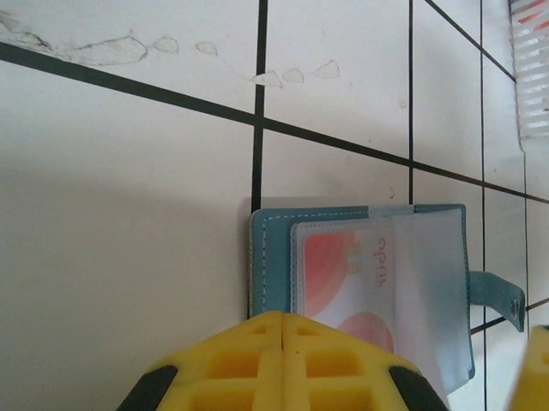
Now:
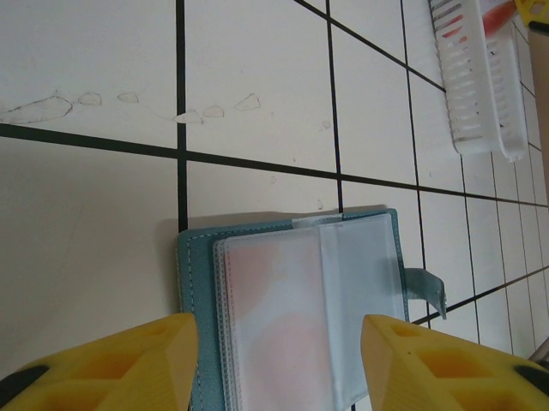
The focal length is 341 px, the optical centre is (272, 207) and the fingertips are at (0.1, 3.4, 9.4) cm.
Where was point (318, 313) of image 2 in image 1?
[389, 315]
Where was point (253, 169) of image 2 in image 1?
[329, 146]
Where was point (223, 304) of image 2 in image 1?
[298, 297]
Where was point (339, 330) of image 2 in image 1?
[407, 335]
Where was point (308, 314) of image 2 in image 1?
[379, 315]
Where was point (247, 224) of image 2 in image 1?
[323, 208]
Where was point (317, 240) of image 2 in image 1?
[391, 232]
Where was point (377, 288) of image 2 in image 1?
[444, 291]
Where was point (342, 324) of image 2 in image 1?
[410, 329]
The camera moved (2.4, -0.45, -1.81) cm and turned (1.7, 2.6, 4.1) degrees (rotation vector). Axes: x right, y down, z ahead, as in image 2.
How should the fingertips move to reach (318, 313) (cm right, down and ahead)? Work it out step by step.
In image 1: (389, 315)
Lens distortion: small
Corrected for the turn = (389, 315) rotated by (-1.7, -2.6, -4.1) degrees = (381, 316)
Disparity in x = 381 - 318 = 63 px
Pixels from centre = 381 - 272 = 109 px
Depth = (focal length · move right - pixels from centre · move ahead) / disparity = (341 · 2.4 - 109 · (-1.81)) / 63 = (818.4 - (-197.29)) / 63 = 1015.69 / 63 = 16.1 cm
Right of the camera = (x - centre x) · depth / focal length = (318 - 272) · 16.1 / 341 = 2.2 cm
Down from the camera = (y - centre y) · depth / focal length = (313 - 207) · 16.1 / 341 = 5.0 cm
Offset = (right, down, depth) - fingertips = (2.2, 5.0, 16.1) - (0.1, 3.4, 9.4) = (2.1, 1.6, 6.7) cm
Between the fingers? no
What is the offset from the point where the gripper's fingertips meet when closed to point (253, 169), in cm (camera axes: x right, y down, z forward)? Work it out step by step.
In image 1: (329, 146)
Lens distortion: small
Corrected for the turn = (329, 146) rotated by (-1.7, -2.6, -4.1) degrees = (309, 153)
Disparity in x = 309 - 253 = 56 px
Pixels from centre = 309 - 272 = 37 px
Depth = (focal length · move right - pixels from centre · move ahead) / disparity = (341 · 2.4 - 37 · (-1.81)) / 56 = (818.4 - (-66.97)) / 56 = 885.37 / 56 = 15.8 cm
Right of the camera = (x - centre x) · depth / focal length = (253 - 272) · 15.8 / 341 = -0.9 cm
Down from the camera = (y - centre y) · depth / focal length = (169 - 207) · 15.8 / 341 = -1.8 cm
Offset = (right, down, depth) - fingertips = (-0.9, -1.8, 15.8) - (0.1, 3.4, 9.4) = (-1.0, -5.2, 6.4) cm
Between the fingers? no
